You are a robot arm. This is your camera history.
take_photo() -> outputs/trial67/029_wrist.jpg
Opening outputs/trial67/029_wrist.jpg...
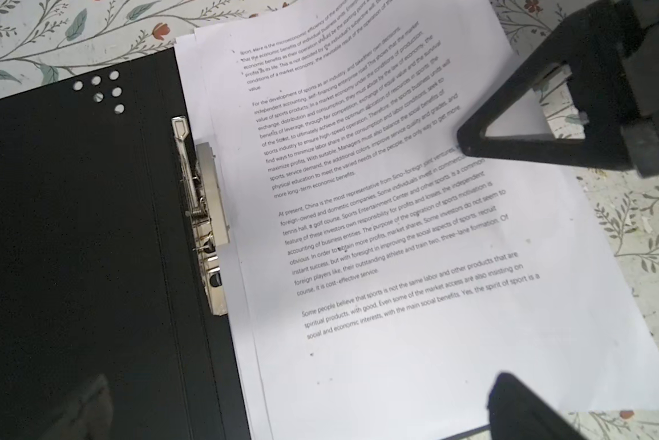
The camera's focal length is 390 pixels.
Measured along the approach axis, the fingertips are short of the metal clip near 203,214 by 16 cm.
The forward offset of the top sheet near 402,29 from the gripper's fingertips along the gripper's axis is 22 cm.
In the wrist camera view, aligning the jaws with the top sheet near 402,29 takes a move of 8 cm to the right and 5 cm up.
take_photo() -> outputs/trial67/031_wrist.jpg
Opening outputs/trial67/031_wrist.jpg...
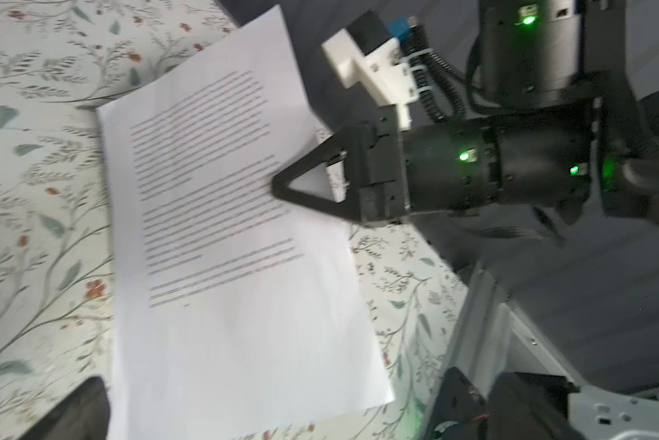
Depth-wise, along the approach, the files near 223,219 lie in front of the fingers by 20 cm.
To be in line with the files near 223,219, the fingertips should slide 6 cm to the left.
